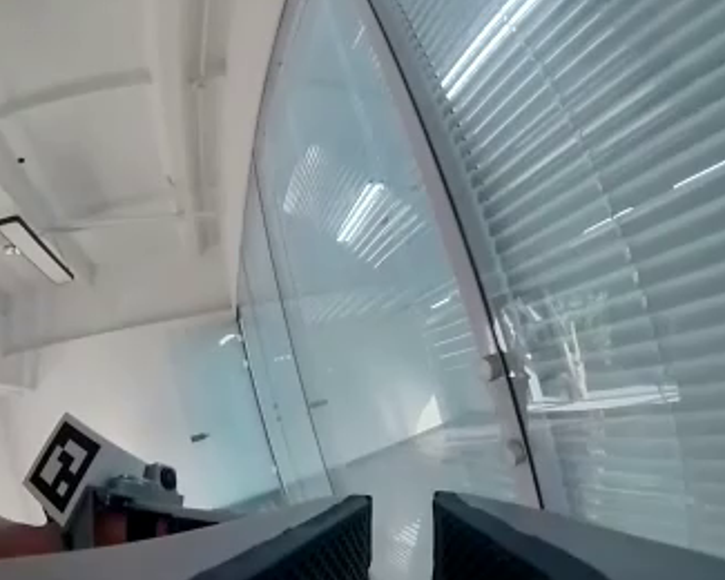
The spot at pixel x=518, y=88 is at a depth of 333 mm.
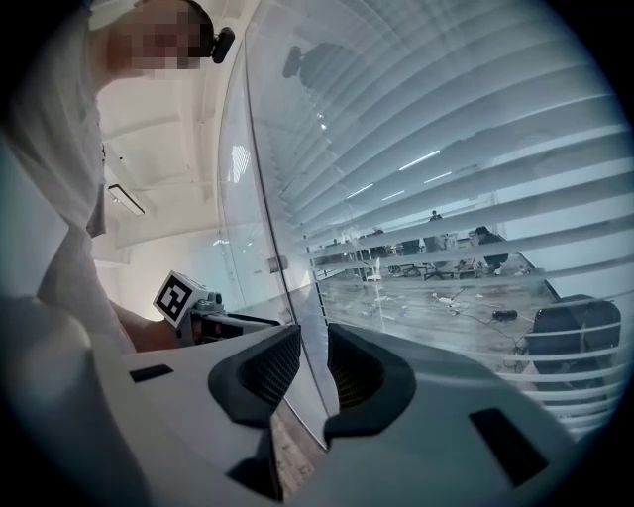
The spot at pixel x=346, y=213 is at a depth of 167 mm.
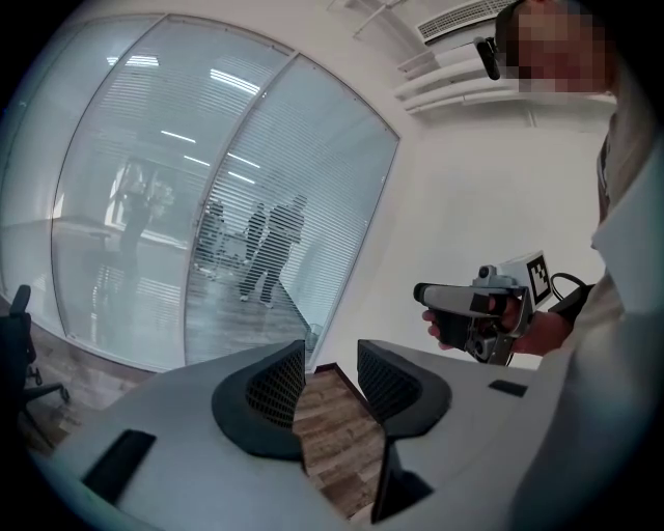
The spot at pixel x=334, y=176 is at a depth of 991 mm.
